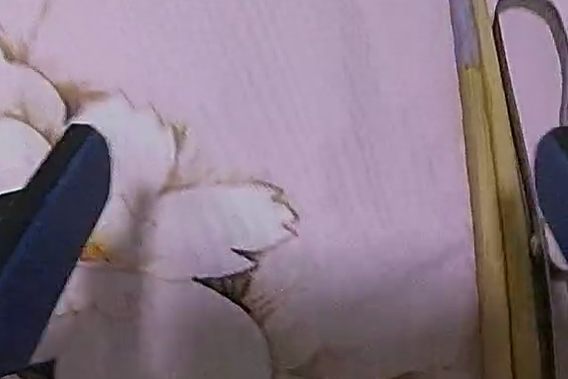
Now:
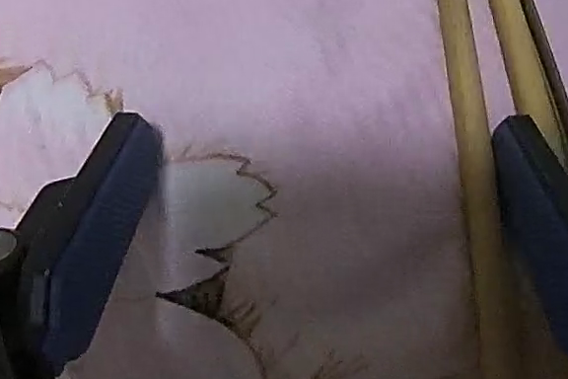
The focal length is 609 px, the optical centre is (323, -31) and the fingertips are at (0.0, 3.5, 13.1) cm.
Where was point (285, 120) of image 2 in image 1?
[315, 165]
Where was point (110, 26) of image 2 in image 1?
[180, 71]
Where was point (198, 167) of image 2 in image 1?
[242, 189]
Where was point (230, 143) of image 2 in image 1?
[270, 175]
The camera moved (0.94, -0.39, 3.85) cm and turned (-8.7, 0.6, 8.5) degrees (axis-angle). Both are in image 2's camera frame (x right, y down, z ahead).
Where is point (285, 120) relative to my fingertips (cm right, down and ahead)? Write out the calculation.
Match in image 1: (315, 165)
Lens distortion: too large to triangulate
Depth ~ 12.2 cm
Right of the camera = (x - centre x) * depth / focal length = (285 - 323) * 12.2 / 609 = -0.8 cm
Down from the camera = (y - centre y) * depth / focal length = (120 - (-31)) * 12.2 / 609 = 3.0 cm
From the fingertips = (right, down, depth) - fingertips = (-0.8, 3.0, 12.2) - (0.0, 3.5, 13.1) = (-0.8, -0.5, -0.9) cm
Is that point where the fingertips would close? yes
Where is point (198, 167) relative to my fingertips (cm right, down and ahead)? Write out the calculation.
Match in image 1: (242, 189)
Lens distortion: large, but it mostly cancels out here
Corrected for the turn = (242, 189) rotated by (8.7, -0.6, -8.5) degrees = (264, 99)
Shift in y = 99 - 167 = -68 px
Pixels from centre = 99 - (-31) = 130 px
Depth = (focal length * move down - pixels from centre * move ahead) / shift = (609 * (-0.39) - 130 * 3.85) / (-68) = (-237.51 - 500.5) / (-68) = -738.01 / (-68) = 10.9 cm
Right of the camera ~ -2.4 cm
Down from the camera ~ 3.7 cm
From the fingertips = (right, down, depth) - fingertips = (-2.4, 3.7, 10.9) - (0.0, 3.5, 13.1) = (-2.4, 0.2, -2.2) cm
Is that point where the fingertips would close? maybe
